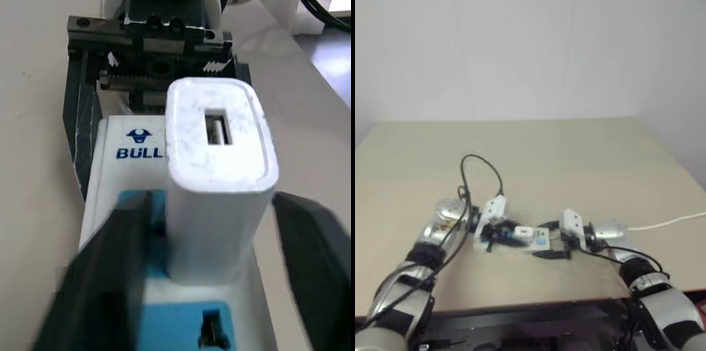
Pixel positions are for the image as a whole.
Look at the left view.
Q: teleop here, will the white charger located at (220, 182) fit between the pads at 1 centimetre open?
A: No
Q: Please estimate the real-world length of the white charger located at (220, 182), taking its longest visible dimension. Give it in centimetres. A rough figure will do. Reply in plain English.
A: 6 centimetres end to end.
